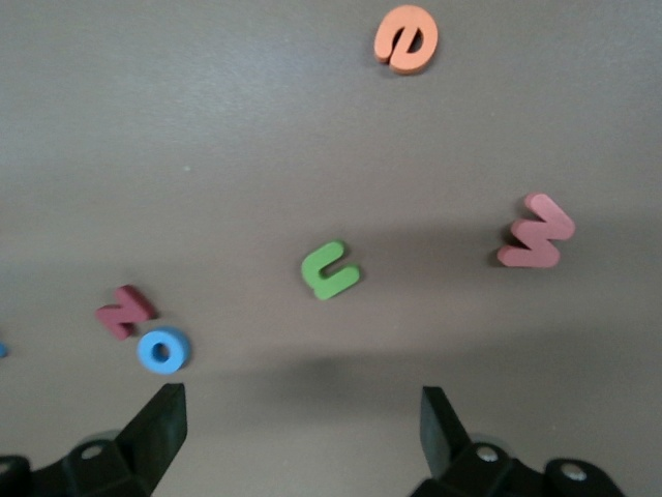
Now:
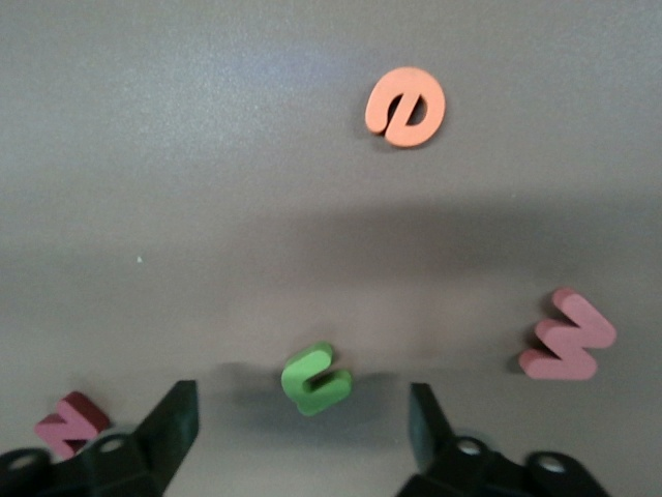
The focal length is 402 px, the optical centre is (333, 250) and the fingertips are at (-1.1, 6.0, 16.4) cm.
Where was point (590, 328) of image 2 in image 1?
[553, 222]
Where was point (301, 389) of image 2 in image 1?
[317, 276]
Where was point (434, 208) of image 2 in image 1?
[429, 125]
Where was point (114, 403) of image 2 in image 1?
[162, 293]
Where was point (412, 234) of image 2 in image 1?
[410, 147]
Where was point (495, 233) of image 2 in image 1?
[478, 146]
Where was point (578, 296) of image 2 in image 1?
[544, 195]
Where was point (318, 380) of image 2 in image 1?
[332, 270]
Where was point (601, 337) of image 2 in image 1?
[563, 229]
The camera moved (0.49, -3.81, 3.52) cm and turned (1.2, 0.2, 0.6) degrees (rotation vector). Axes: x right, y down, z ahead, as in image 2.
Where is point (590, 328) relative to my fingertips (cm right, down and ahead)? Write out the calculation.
Match in image 1: (553, 222)
Lens distortion: small
With the camera's turn undone = (553, 222) rotated by (-1.2, -0.2, -0.6) degrees = (551, 228)
Parallax in y = 228 − 328 = -100 px
Pixels from centre = 228 − 250 = -22 px
Depth = (focal length × move down − pixels from centre × move ahead) / parallax = (402 × (-3.81) − (-22) × 3.52) / (-100) = (-1531.62 − (-77.44)) / (-100) = -1454.18 / (-100) = 14.5 cm
Right of the camera ≈ 9.4 cm
Down from the camera ≈ 2.9 cm
Offset = (right, down, depth) − fingertips = (9.4, 2.9, 14.5) − (-1.1, 6.0, 16.4) = (10.5, -3.1, -1.9) cm
Between the fingers? no
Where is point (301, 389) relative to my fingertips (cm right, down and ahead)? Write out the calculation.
Match in image 1: (317, 276)
Lens distortion: small
With the camera's turn undone = (317, 276) rotated by (-1.2, -0.2, -0.6) degrees = (316, 285)
Parallax in y = 285 − 389 = -104 px
Pixels from centre = 285 − 250 = 35 px
Depth = (focal length × move down − pixels from centre × move ahead) / parallax = (402 × (-3.81) − 35 × 3.52) / (-104) = (-1531.62 − 123.2) / (-104) = -1654.82 / (-104) = 15.9 cm
Right of the camera = (x − centre x) × depth / focal length = (301 − 333) × 15.9 / 402 = -1.3 cm
Down from the camera = (y − centre y) × depth / focal length = (389 − 250) × 15.9 / 402 = 5.5 cm
Offset = (right, down, depth) − fingertips = (-1.3, 5.5, 15.9) − (-1.1, 6.0, 16.4) = (-0.2, -0.5, -0.5) cm
Between the fingers? yes
